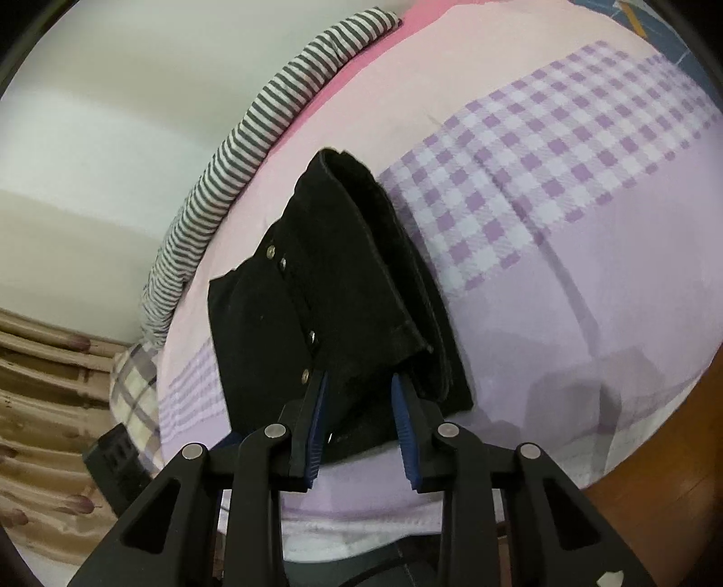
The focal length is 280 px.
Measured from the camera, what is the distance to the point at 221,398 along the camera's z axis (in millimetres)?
346

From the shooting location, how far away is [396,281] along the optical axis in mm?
142

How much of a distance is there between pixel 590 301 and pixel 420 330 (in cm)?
9.3

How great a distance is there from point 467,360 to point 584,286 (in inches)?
3.09

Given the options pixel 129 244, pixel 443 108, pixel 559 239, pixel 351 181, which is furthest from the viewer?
pixel 129 244

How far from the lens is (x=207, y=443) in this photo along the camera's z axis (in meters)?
0.36

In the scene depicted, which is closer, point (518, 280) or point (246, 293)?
point (518, 280)

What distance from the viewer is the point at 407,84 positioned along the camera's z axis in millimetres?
234

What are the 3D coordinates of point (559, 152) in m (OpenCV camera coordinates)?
(0.129, -0.100, 0.124)

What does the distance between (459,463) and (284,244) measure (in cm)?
17.8

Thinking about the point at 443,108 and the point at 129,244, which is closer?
the point at 443,108

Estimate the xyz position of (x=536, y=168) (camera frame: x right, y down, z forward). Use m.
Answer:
(0.113, -0.088, 0.135)

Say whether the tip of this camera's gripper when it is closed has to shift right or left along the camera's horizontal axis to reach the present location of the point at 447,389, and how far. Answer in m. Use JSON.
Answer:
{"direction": "right", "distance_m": 0.041}

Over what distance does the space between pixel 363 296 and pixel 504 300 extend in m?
0.08

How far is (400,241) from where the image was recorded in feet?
0.48

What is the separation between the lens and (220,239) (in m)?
0.48

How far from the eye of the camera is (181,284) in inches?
21.75

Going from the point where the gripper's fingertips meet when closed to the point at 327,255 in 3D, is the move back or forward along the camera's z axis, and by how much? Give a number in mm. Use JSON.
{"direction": "forward", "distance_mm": 25}

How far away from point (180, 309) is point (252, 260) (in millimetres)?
487

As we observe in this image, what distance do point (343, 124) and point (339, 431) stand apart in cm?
33.3

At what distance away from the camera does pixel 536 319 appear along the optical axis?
124mm

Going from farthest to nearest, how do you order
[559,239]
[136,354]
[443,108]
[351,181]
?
1. [136,354]
2. [443,108]
3. [351,181]
4. [559,239]

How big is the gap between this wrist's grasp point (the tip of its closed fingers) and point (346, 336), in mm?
27

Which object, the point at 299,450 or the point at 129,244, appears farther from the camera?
the point at 129,244

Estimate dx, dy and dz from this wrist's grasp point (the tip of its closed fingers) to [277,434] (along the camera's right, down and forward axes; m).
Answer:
(-0.026, 0.002, -0.054)

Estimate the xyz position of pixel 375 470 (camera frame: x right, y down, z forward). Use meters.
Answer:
(0.011, 0.110, 0.162)

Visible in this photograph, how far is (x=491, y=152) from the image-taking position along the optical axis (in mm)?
158
